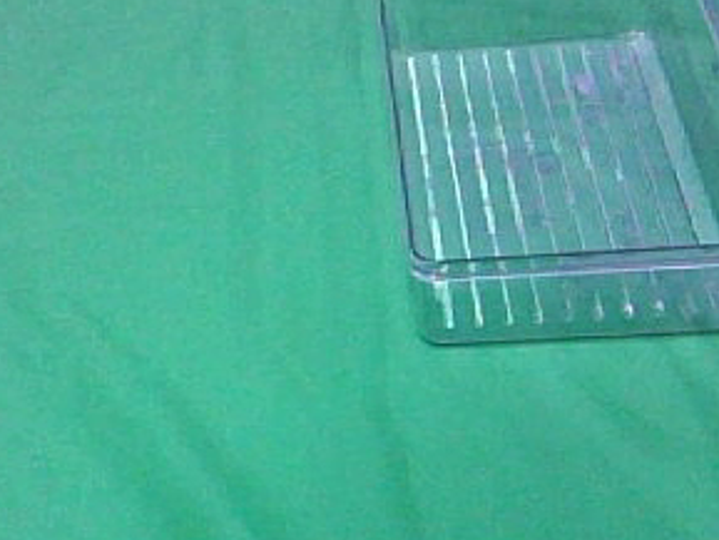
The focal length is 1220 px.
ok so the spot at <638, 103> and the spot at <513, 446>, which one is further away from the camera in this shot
the spot at <638, 103>
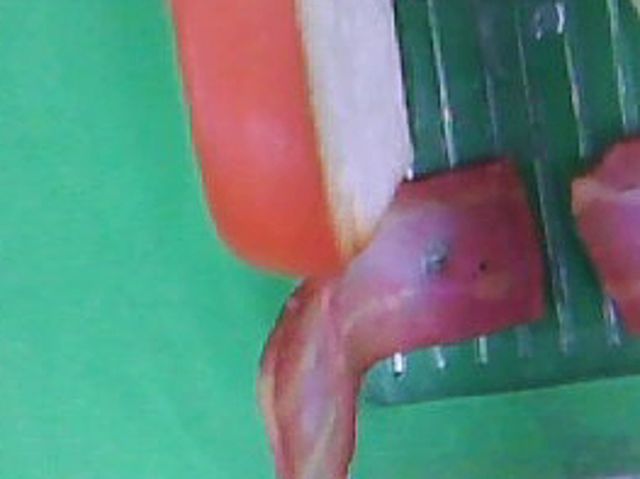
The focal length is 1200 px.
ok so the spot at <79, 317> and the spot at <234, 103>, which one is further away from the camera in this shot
the spot at <79, 317>
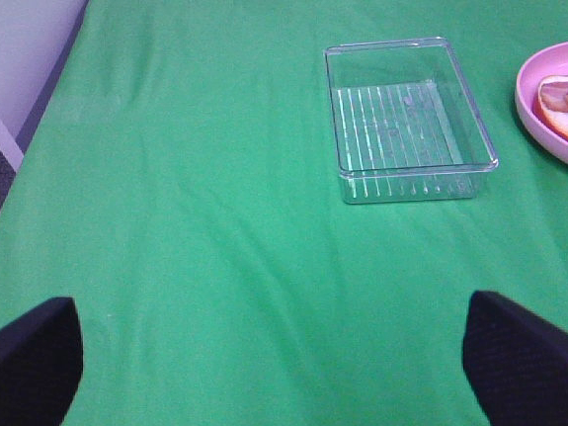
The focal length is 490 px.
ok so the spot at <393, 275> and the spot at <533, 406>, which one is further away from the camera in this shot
the spot at <393, 275>
